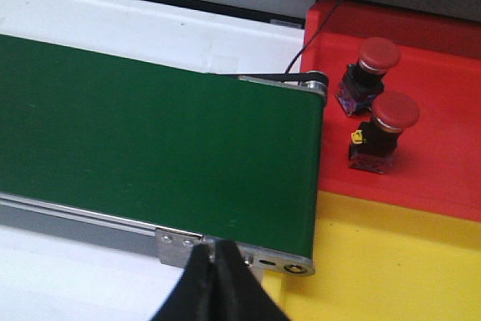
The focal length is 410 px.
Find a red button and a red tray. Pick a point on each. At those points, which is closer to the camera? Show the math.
Red button: at (392, 107), depth ≈ 34.3 cm
Red tray: at (433, 176), depth ≈ 39.9 cm
Compare the depths: 34.3 < 39.9
Closer to the camera: red button
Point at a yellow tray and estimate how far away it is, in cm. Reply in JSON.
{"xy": [391, 302], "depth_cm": 33.4}
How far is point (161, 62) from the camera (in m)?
0.46
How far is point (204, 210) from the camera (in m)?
0.30
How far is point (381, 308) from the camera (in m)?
0.33
